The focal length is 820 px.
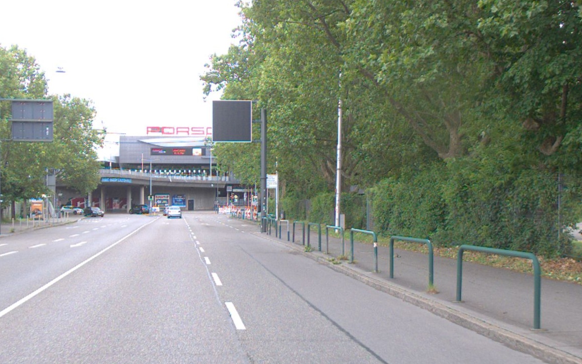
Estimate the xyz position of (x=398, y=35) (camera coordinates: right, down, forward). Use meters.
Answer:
(2.72, -3.54, 21.15)

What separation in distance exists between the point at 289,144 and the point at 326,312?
42.6 m

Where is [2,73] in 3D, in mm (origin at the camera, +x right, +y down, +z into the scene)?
(-18356, -6588, 51334)

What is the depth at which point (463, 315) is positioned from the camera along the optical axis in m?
11.8

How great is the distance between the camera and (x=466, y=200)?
1023 inches

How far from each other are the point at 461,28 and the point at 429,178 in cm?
1152

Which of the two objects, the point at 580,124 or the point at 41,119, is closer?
the point at 580,124

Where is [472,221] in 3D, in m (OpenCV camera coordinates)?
(5.57, 1.15, 25.56)

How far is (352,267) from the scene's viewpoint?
20.7 m

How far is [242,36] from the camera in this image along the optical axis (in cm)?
5830

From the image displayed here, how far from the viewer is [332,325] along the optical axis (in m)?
11.0

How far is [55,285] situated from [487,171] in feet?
44.7

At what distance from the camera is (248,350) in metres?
8.88

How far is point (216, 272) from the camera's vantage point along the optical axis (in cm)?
1932

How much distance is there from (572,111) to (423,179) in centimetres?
1158

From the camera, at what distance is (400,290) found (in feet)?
50.2

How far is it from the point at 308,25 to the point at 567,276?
58.3 feet

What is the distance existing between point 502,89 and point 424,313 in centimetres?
855

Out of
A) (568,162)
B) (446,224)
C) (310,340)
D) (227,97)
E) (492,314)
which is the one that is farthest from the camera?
(227,97)

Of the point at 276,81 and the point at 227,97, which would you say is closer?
the point at 276,81

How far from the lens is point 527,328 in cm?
1036

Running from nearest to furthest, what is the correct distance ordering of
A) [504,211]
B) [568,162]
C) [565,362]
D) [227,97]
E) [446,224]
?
[565,362]
[568,162]
[504,211]
[446,224]
[227,97]
